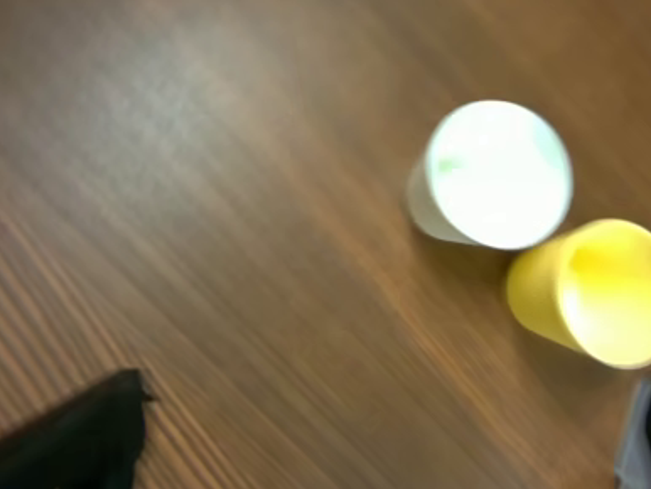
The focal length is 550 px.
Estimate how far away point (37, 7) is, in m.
0.312
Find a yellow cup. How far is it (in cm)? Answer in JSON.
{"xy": [606, 290], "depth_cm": 33.8}
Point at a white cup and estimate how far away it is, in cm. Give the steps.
Location: (491, 174)
Endpoints: (480, 245), (503, 102)
Size in the image = √((503 - 480)² + (245 - 102)²) = 145 px
True size ≈ 7.7 cm
Depth = focal length · true size / size in the image = 550 · 7.7 / 145 = 29.2 cm
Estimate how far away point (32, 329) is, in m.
0.287
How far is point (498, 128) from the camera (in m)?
0.301
